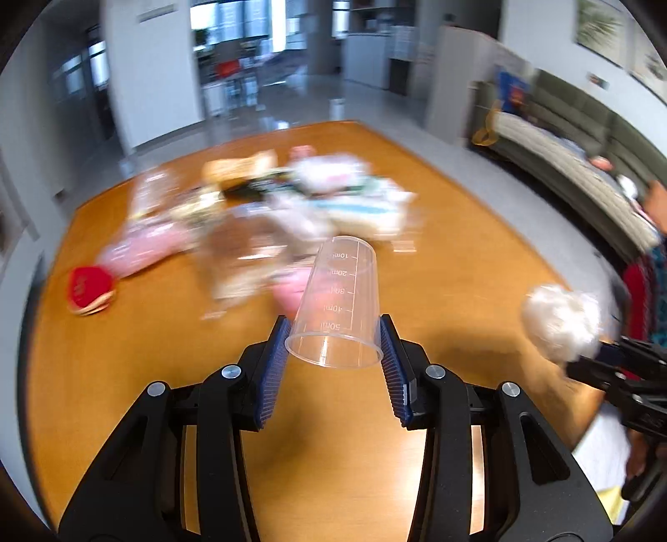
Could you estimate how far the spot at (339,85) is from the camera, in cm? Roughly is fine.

321cm.

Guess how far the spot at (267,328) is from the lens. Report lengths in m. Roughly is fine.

0.22m.

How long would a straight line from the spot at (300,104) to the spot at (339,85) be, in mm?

1334mm.

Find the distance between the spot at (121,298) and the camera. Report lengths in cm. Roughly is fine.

23cm.

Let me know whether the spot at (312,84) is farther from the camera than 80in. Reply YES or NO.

YES.

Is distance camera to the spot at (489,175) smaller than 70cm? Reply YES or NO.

NO.

